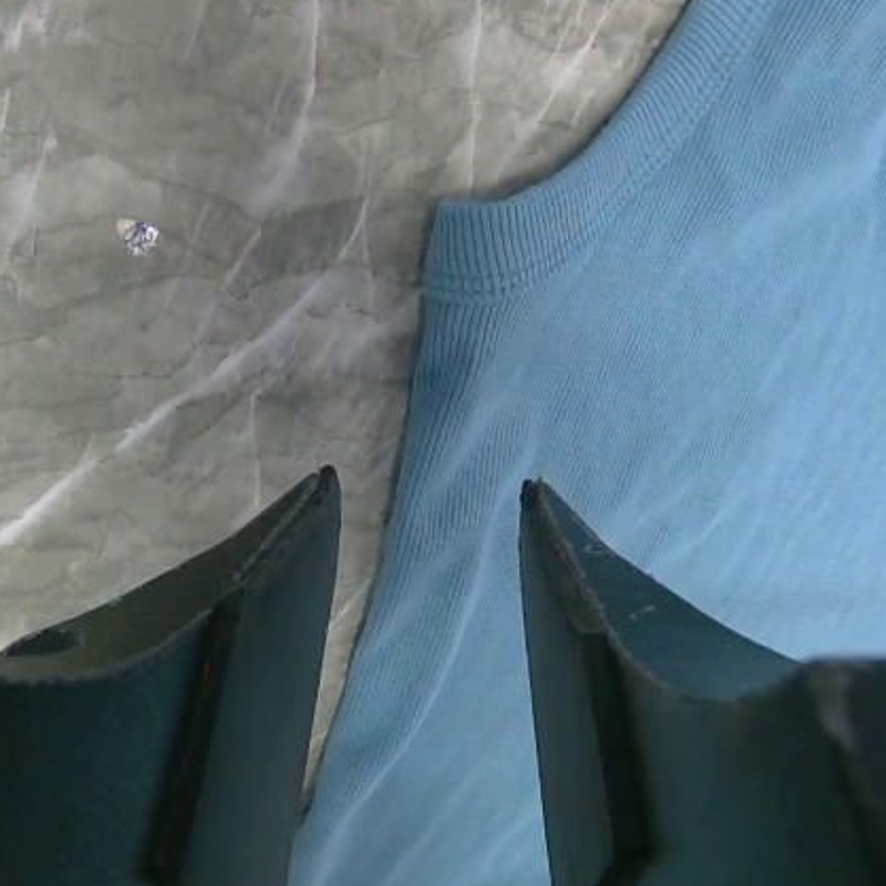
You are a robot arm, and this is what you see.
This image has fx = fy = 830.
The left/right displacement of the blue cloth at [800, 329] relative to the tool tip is 102 mm right.
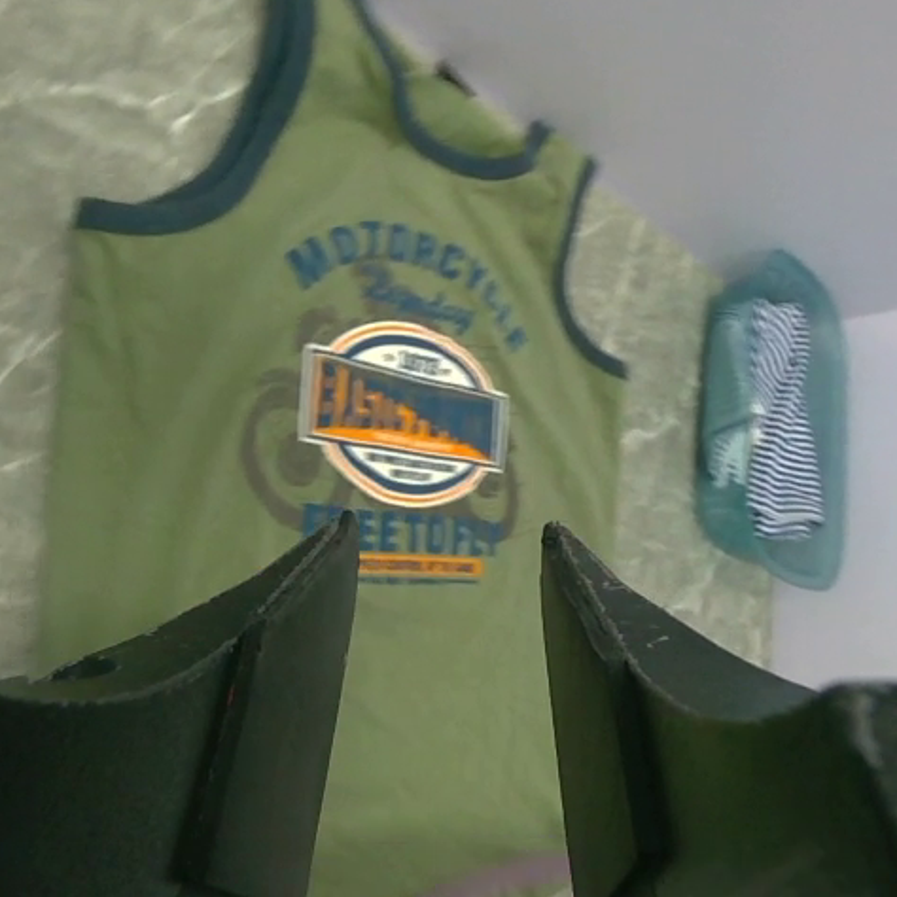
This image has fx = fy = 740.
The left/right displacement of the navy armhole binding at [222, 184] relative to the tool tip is 152 mm left.
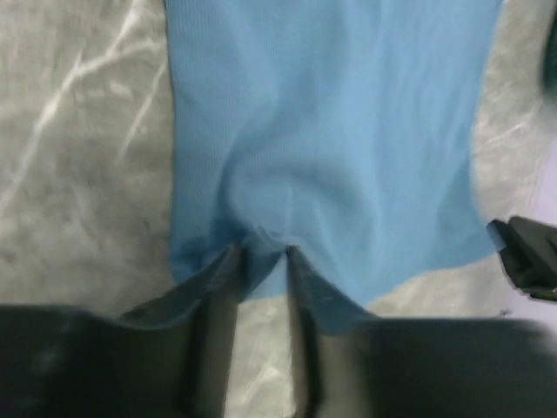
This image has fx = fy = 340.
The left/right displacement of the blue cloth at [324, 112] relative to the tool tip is 34 mm right.
